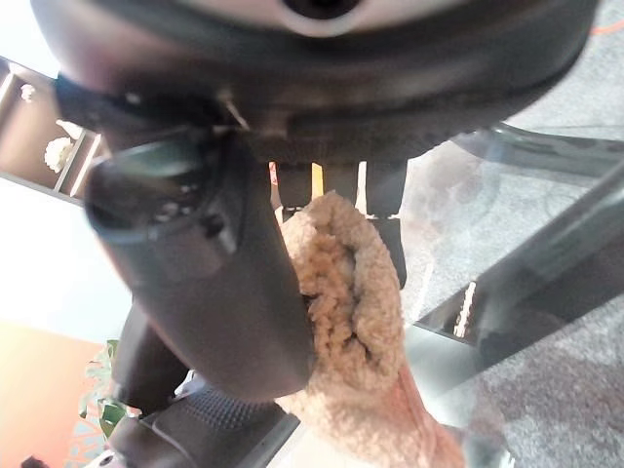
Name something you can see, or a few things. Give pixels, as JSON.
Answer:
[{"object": "cloth", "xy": [341, 293]}]

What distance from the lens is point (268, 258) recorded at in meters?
0.062

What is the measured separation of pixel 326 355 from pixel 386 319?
0.063ft

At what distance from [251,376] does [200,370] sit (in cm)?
1.2

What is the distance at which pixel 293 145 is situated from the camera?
0.212 ft

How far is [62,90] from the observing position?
1.89 inches

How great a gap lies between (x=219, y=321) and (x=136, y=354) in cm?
13.1

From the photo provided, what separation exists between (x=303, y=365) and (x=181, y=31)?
2.92 inches

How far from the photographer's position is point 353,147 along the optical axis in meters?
0.067

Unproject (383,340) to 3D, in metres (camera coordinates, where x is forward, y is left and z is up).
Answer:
(0.075, -0.019, -0.025)

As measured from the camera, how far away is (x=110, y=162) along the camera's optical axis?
0.170 ft

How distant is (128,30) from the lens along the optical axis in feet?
0.132

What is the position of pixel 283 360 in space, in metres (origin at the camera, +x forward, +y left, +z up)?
(0.074, 0.007, -0.030)

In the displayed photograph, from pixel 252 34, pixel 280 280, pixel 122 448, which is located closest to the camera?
pixel 252 34

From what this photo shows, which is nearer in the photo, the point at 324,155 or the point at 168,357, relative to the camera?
the point at 324,155

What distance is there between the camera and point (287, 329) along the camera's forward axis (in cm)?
7.2

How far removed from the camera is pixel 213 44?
0.142 ft
